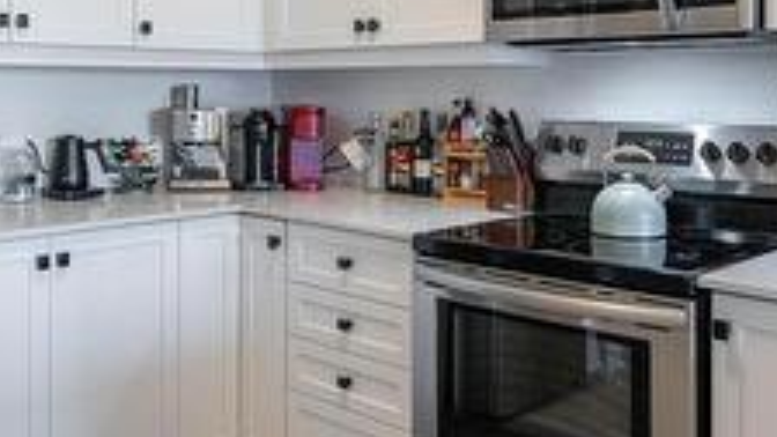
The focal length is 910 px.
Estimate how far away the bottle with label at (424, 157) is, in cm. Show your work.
Edges: (423, 107), (423, 195)
Physical size ≈ 28.9 cm
Size in the image = 195 - 107 = 88 px
Distance from the camera = focal length · physical size / size in the image = 910 · 28.9 / 88 = 298.9 cm
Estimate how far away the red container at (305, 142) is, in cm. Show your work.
Edges: (304, 105), (305, 191)
Physical size ≈ 30.9 cm
Size in the image = √((305 - 304)² + (191 - 105)²) = 86 px
Distance from the camera = focal length · physical size / size in the image = 910 · 30.9 / 86 = 327.0 cm
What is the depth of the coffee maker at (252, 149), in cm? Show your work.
Edges: (255, 107), (255, 190)
Physical size ≈ 29.6 cm
Size in the image = 190 - 107 = 83 px
Distance from the camera = focal length · physical size / size in the image = 910 · 29.6 / 83 = 324.5 cm
